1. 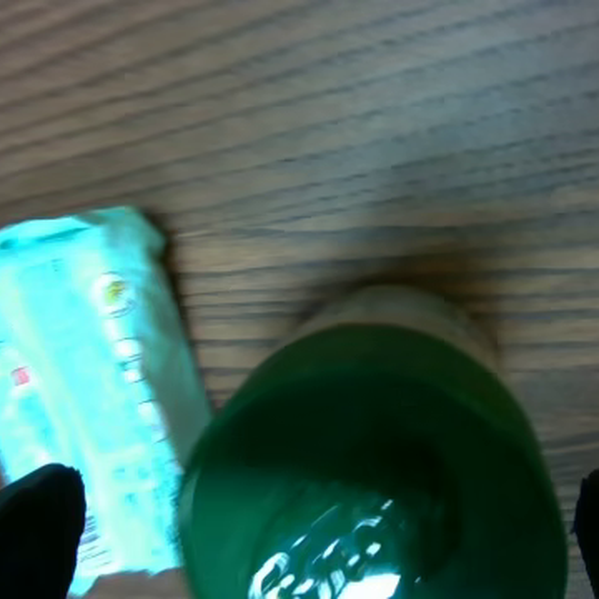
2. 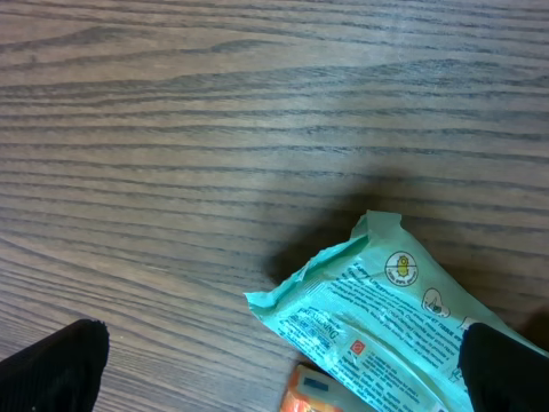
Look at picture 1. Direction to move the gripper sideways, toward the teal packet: left.
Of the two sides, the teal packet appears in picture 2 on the right.
